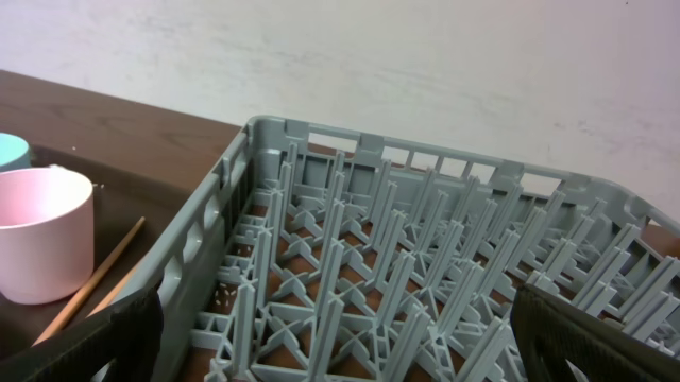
(1) Which thirds line would the pink cup at pixel (x=46, y=194) have to cross the centre of the frame to reach: right or left?
Solution: right
(2) Is the pink cup at pixel (x=46, y=194) closest to the right or left edge of the photo?
Solution: left
(3) If the two vertical halves of the frame changed places, would the light blue cup at pixel (x=15, y=153) be found to the right of the centre line?
Solution: yes
